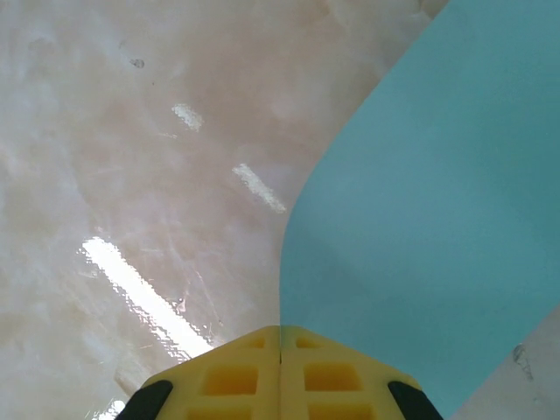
Operator: What's the camera depth reading for the spot at pixel (129, 82)?
Robot: 133 mm
Operator: What is the direct line distance between the spot at pixel (353, 256) and the spot at pixel (291, 251)?
Robot: 22 mm
Operator: Work out how far the counter at pixel (131, 131) is from the blue paper sheet at pixel (437, 201).
Robot: 118 mm
Operator: Estimate the camera's range to the counter at pixel (131, 131).
Robot: 132 mm
